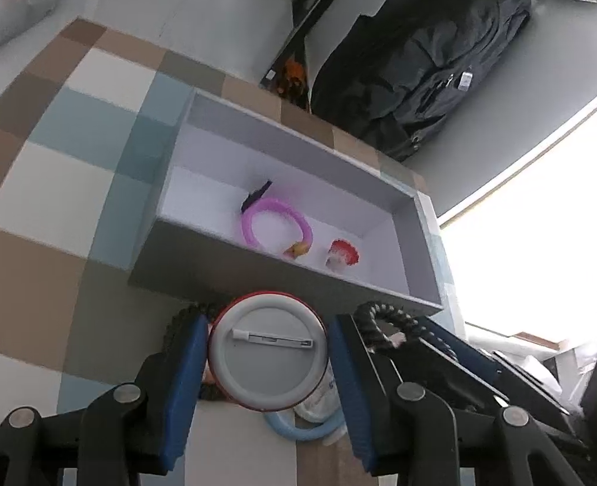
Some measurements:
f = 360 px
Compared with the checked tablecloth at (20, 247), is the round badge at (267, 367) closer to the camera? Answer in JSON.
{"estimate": true}

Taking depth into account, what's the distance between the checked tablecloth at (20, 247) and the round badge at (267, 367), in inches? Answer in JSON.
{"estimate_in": 5.5}

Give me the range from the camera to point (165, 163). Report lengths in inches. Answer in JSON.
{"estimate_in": 6.7}

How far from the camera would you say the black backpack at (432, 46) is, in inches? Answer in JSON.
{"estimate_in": 17.8}

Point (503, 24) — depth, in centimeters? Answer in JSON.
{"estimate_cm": 40.9}

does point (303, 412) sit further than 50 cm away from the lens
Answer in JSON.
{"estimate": false}

